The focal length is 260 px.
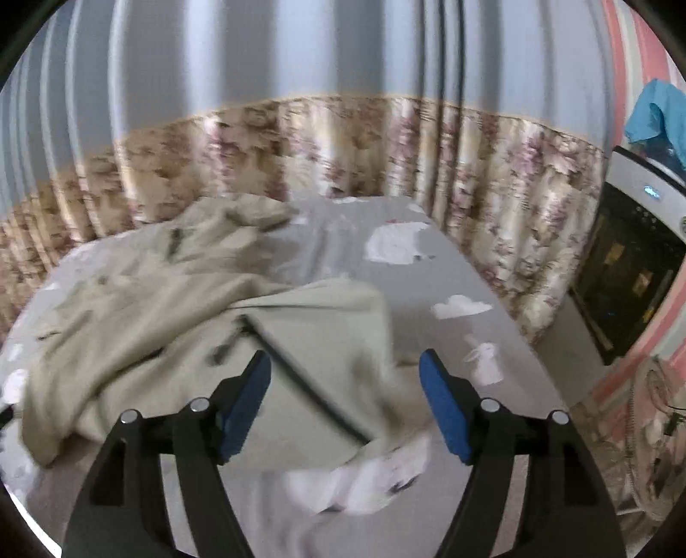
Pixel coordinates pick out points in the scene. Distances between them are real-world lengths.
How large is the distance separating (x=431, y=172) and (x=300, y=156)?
1.079ft

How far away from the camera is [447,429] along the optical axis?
74 mm

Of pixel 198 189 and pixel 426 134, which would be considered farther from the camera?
pixel 198 189

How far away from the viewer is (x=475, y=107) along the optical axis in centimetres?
48.2

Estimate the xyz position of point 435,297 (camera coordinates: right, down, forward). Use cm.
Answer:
(11.7, 1.9, 31.9)

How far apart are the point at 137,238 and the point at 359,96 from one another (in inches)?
25.46

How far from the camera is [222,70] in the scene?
39.8cm

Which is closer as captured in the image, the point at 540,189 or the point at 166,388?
the point at 166,388

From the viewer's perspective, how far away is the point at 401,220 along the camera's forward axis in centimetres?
48.7

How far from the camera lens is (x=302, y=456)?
17.6 centimetres

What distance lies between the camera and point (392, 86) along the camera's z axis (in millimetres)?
485

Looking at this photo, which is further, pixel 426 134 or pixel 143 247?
pixel 426 134

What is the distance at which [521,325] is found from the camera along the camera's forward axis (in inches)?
31.12

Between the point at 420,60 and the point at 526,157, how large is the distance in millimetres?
350

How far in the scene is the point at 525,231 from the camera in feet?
1.970

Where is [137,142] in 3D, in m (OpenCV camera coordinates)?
(-0.501, -0.341, 0.427)

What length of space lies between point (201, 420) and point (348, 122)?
0.621m
